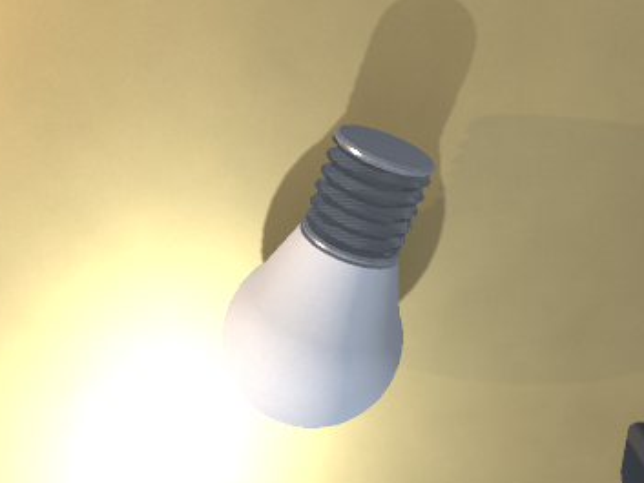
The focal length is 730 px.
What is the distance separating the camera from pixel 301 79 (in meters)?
0.192

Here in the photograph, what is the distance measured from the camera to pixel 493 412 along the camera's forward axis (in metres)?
0.228

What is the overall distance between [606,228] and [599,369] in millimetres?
47

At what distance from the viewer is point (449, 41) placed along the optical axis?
18.5 cm

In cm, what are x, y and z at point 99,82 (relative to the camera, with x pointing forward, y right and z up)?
(19.6, -5.7, 4.0)

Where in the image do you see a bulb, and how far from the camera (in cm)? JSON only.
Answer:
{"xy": [331, 288], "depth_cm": 17.1}

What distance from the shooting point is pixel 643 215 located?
19.9 cm

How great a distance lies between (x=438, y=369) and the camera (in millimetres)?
223

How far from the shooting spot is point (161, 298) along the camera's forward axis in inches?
8.66

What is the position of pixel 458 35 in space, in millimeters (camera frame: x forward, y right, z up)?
(184, 34, 51)

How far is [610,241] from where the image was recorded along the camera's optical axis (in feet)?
0.664

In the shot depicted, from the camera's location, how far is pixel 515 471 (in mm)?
237
